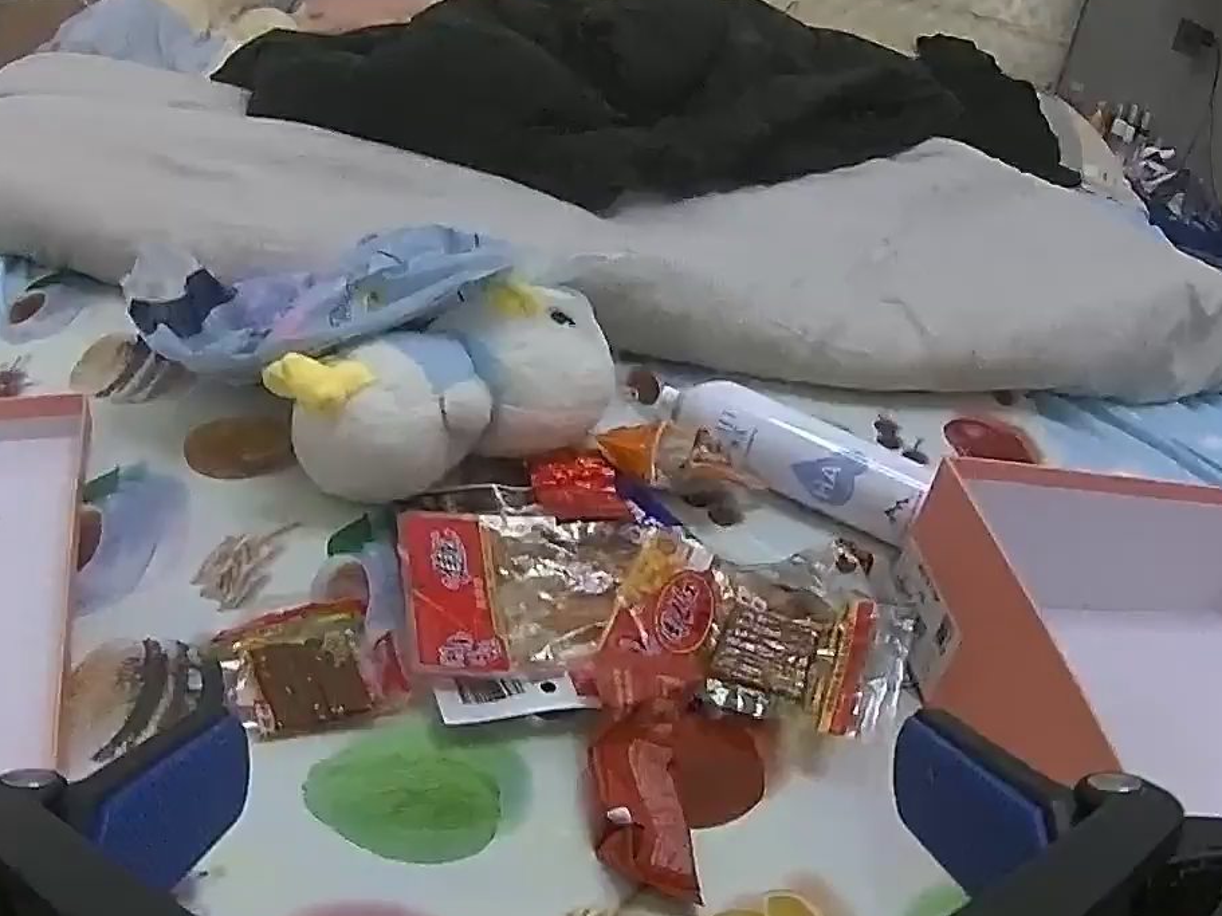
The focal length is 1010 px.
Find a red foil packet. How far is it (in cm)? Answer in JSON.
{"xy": [639, 818], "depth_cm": 44.1}
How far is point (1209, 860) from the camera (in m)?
0.08
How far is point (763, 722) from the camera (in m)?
0.54
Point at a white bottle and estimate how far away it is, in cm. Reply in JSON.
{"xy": [788, 449], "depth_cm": 67.2}
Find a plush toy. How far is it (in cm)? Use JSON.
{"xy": [511, 370], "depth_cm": 61.8}
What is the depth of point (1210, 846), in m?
0.08
